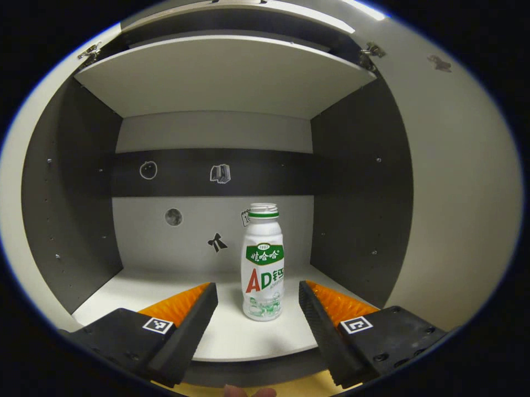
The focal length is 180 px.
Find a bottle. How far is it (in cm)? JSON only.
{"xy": [263, 264], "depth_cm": 21.0}
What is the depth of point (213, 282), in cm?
36.0
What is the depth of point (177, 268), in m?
0.375
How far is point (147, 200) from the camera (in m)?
0.348
